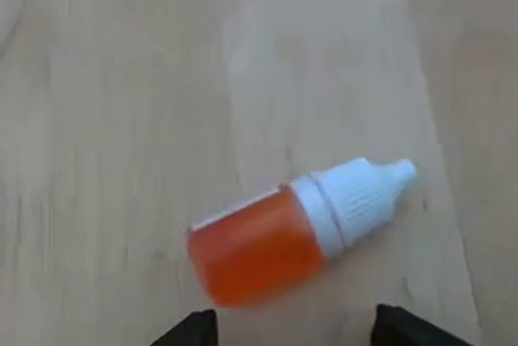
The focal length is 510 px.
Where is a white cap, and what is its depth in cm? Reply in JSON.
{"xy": [350, 194], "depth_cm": 10.4}
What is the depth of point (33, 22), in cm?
13.3
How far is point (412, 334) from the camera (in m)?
0.088
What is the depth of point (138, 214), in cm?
11.6
